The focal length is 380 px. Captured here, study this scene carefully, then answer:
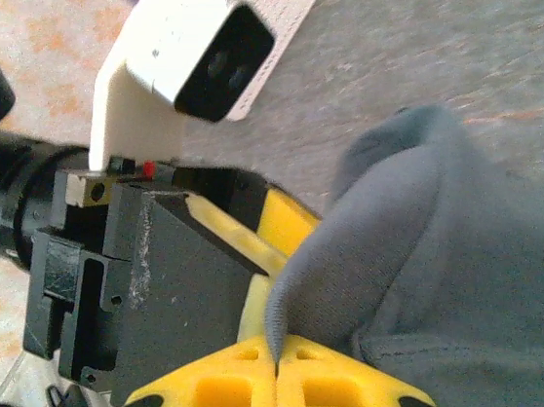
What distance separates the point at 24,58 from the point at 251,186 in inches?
22.22

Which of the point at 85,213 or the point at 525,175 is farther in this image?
the point at 525,175

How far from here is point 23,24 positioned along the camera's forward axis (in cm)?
55.5

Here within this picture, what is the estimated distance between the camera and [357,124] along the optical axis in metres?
0.400

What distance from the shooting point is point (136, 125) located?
0.142m

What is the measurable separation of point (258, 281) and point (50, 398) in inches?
24.25

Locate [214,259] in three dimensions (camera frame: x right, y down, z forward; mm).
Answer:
(-14, 13, 91)

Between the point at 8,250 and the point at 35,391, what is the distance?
1.954 feet

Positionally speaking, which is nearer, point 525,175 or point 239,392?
point 239,392

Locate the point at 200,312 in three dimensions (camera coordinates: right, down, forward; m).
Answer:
(-0.018, 0.027, 0.093)

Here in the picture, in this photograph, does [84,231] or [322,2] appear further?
[322,2]

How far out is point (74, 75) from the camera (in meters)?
0.612

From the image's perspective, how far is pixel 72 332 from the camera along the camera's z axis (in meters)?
0.110

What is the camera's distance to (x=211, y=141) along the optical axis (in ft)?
1.877

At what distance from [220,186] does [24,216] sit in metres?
0.077

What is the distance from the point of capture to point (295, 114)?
18.54 inches

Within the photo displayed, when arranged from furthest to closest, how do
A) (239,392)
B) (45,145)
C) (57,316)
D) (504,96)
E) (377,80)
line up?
(377,80) > (504,96) > (45,145) > (57,316) > (239,392)

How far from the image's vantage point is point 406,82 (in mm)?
382

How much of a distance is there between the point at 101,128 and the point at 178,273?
0.217ft

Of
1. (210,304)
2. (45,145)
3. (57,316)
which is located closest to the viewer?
(210,304)

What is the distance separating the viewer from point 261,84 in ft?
1.769

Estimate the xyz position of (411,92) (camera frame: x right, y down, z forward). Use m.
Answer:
(0.137, -0.109, 0.372)

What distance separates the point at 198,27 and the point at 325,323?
0.317 feet
